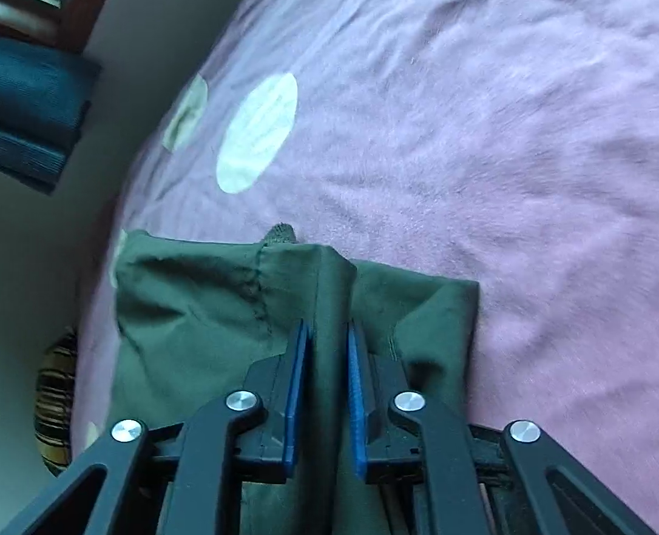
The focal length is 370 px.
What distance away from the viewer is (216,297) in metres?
0.149

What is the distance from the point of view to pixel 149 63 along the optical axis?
543 millimetres

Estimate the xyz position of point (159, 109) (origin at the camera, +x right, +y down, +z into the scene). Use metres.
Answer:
(-0.340, -0.308, 0.638)

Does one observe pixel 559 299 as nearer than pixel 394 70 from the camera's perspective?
Yes

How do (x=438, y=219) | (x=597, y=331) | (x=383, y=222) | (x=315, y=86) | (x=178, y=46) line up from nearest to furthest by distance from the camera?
(x=597, y=331) < (x=438, y=219) < (x=383, y=222) < (x=315, y=86) < (x=178, y=46)

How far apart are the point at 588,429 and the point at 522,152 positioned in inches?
3.56

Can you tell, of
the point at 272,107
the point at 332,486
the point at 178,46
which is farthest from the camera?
the point at 178,46

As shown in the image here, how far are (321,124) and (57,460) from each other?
96.4 centimetres

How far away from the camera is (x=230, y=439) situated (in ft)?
0.226

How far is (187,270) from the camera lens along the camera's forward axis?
157 millimetres

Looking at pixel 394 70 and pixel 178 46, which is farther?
pixel 178 46

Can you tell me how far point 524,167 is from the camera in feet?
0.357

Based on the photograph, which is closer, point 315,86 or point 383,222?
point 383,222

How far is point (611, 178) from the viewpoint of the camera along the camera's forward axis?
0.085m

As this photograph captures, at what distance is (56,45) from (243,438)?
0.788 meters

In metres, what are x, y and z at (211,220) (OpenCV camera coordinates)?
(-0.093, -0.036, 0.280)

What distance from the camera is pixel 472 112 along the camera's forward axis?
0.419ft

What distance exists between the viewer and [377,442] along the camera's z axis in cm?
7.2

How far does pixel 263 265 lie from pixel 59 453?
36.55 inches

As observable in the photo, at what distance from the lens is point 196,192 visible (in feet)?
1.049

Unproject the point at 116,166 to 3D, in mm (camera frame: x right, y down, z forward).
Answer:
(-517, -234, 770)

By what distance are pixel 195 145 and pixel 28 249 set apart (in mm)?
1203

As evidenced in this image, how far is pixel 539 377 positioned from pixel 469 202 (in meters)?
0.064
